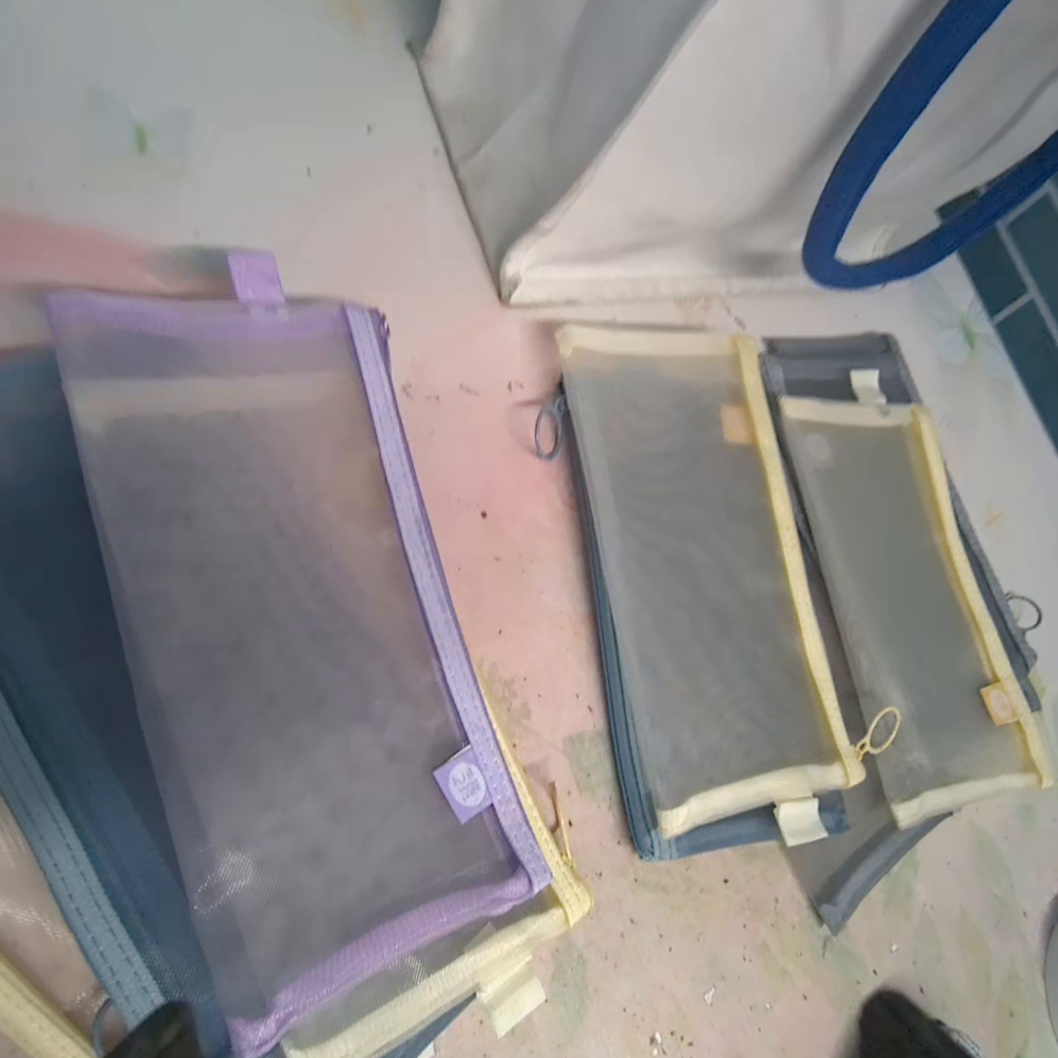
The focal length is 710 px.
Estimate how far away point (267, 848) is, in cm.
22.4
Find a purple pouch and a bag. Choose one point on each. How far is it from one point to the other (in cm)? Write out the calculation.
Purple pouch: pixel (344, 814), depth ~ 24.0 cm
Bag: pixel (718, 102), depth ~ 28.6 cm
Gap in the image plane ~ 28.9 cm
Depth gap = 28.6 - 24.0 = 4.6 cm
Distance = sqrt(gap in the image plane**2 + depth gap**2) = sqrt(28.9**2 + 4.6**2) = 29.3 cm
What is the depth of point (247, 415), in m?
0.270
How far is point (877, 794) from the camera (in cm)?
37.7
